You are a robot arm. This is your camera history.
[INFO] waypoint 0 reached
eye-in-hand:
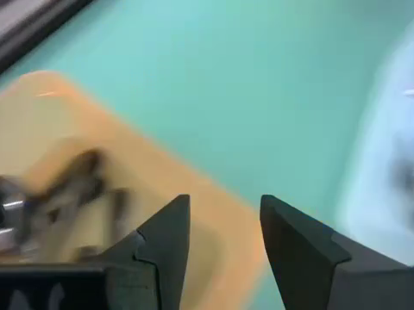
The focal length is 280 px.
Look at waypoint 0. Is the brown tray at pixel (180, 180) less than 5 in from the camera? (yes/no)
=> No
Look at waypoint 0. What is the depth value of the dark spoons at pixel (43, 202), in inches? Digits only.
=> 8.0
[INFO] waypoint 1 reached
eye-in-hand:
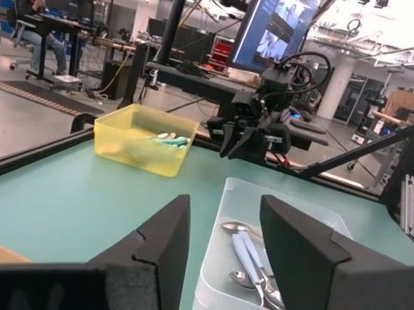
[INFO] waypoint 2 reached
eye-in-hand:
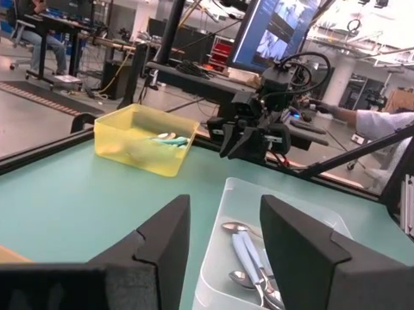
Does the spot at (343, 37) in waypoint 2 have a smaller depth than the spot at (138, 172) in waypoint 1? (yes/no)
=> No
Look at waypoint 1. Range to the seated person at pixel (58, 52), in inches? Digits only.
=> 154.6
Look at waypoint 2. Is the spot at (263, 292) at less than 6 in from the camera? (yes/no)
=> No
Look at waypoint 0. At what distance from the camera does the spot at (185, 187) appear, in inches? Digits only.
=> 9.1
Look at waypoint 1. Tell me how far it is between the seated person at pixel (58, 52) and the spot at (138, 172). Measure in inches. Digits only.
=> 165.8
